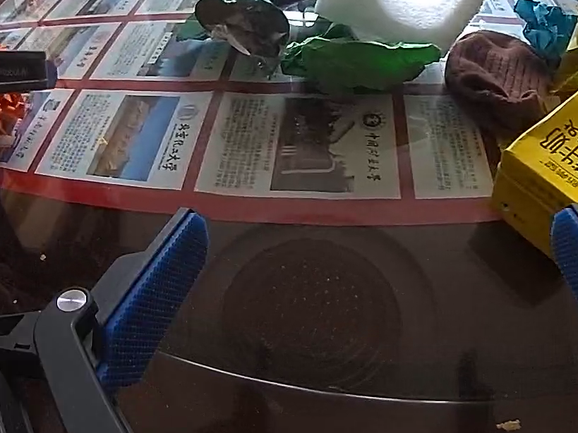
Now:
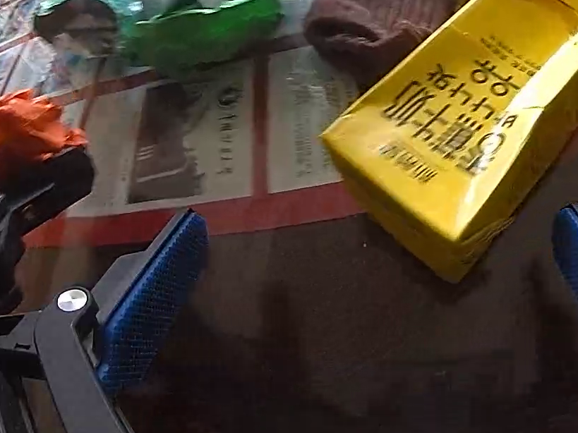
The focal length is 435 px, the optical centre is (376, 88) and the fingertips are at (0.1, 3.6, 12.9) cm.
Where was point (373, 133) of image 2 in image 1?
[538, 154]
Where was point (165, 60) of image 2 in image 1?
[332, 76]
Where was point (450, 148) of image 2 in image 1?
out of view
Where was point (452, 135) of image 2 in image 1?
out of view
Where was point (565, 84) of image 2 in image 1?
out of view
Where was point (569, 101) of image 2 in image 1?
out of view
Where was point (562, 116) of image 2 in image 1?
out of view
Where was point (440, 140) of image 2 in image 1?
out of view
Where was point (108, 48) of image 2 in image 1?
[263, 51]
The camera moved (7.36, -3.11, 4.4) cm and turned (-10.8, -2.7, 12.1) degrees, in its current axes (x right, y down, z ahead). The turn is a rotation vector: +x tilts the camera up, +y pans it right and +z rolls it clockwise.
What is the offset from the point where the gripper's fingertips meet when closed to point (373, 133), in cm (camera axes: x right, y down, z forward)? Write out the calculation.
In image 1: (538, 154)
Lens distortion: small
Without the rotation = (538, 154) rotated by (10.8, 2.7, -12.1) degrees = (563, 34)
Disparity in x = 563 - 373 = 190 px
Pixels from centre = 563 - 376 = 187 px
Depth = (focal length * move right - pixels from centre * move ahead) / disparity = (435 * 7.36 - 187 * 4.4) / 190 = (3201.6 - 822.8) / 190 = 2378.8 / 190 = 12.5 cm
Right of the camera = (x - centre x) * depth / focal length = (373 - 376) * 12.5 / 435 = -0.1 cm
Down from the camera = (y - centre y) * depth / focal length = (133 - 88) * 12.5 / 435 = 1.3 cm
From the fingertips = (right, down, depth) - fingertips = (-0.1, 1.3, 12.5) - (0.1, 3.6, 12.9) = (-0.2, -2.3, -0.4) cm
If I closed now, would that point be between the fingertips? no
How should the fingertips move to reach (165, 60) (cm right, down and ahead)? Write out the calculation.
In image 1: (332, 76)
Lens distortion: too large to triangulate
Estimated depth ≈ 17.6 cm
Right of the camera ≈ -9.4 cm
Down from the camera ≈ -1.3 cm
From the fingertips = (right, down, depth) - fingertips = (-9.4, -1.3, 17.6) - (0.1, 3.6, 12.9) = (-9.5, -4.9, 4.7) cm
If I closed now, would that point be between the fingertips? no
